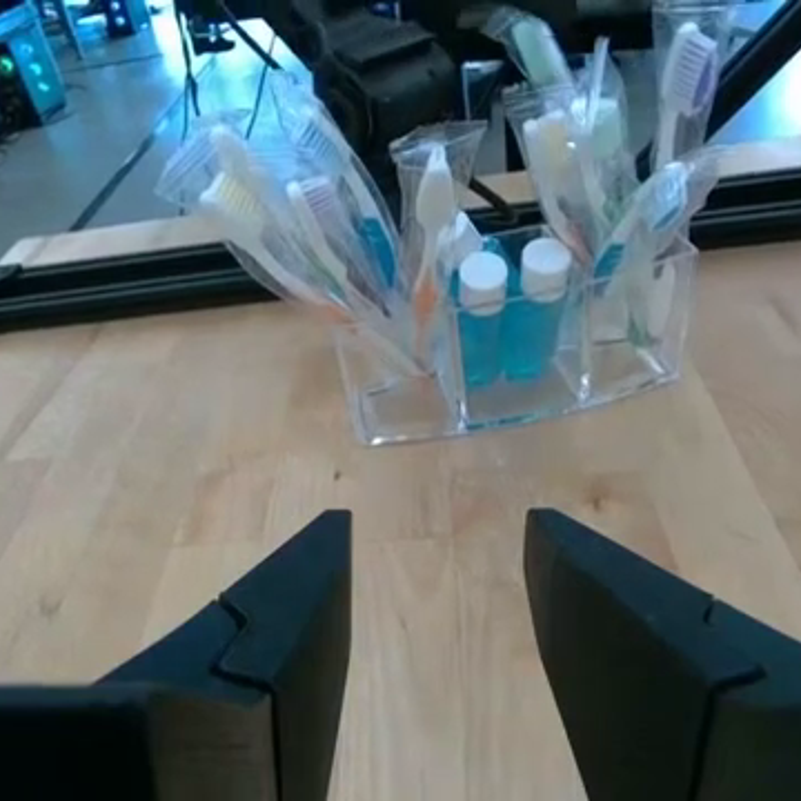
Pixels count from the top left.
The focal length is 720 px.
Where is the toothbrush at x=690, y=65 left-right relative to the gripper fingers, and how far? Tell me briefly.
About 10.9 cm to the right, I think.
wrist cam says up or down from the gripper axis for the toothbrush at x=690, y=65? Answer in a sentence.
Move the hand up.
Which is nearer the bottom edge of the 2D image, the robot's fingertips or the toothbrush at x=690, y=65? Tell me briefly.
The robot's fingertips are nearer the bottom of the 2D image than the toothbrush at x=690, y=65.
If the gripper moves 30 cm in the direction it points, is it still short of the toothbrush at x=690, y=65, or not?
no
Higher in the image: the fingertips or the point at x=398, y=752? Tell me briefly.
In the image, the fingertips appear higher than the point at x=398, y=752.
